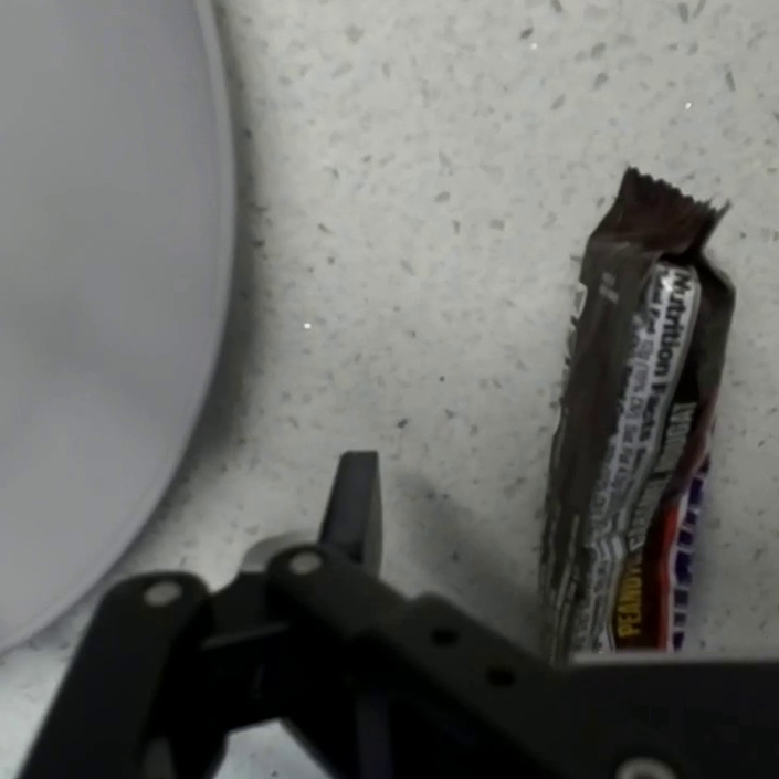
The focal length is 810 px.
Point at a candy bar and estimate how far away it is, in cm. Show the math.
Location: (632, 443)
Endpoints: (560, 409), (712, 432)
Size in pixels = √((712 − 560)² + (432 − 409)²) = 154 px
Actual size ≈ 3.0 cm
Depth = focal length × actual size ÷ size in pixels = 810 × 3.0 ÷ 154 = 15.8 cm
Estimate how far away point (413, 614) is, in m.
0.093
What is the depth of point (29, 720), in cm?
21.4
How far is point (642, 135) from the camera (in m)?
0.160
